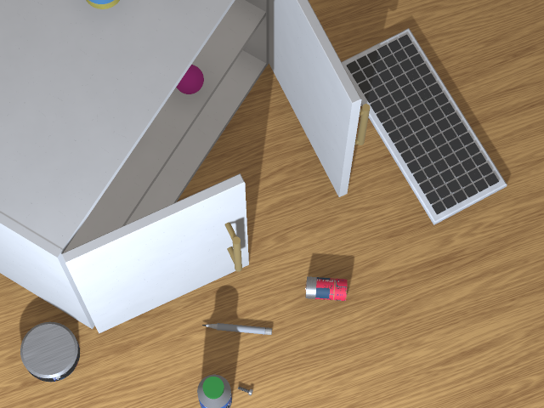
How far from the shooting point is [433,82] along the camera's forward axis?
236.3cm

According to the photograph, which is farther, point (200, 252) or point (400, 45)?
point (400, 45)

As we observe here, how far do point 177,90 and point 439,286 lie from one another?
0.500 metres

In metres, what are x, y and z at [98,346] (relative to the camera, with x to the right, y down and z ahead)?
(-0.260, 0.213, 2.248)

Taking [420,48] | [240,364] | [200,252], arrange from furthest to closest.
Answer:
[420,48], [240,364], [200,252]

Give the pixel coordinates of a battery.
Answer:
[326, 288]

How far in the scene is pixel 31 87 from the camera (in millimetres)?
1956

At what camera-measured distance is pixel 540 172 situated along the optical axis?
2335mm

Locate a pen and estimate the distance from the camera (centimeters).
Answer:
(240, 328), 224.6 centimeters

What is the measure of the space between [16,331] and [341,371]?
0.491m

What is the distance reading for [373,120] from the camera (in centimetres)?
234.7

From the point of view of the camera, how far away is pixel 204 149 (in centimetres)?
233.3

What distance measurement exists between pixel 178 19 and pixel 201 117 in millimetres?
379

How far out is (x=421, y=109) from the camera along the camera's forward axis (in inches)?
92.47

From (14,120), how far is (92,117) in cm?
10.0

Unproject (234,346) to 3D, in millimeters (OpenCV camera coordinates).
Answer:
(-57, 213, 2249)

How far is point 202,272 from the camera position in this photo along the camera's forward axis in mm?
2206

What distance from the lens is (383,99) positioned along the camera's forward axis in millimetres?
2354

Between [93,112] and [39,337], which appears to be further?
[39,337]
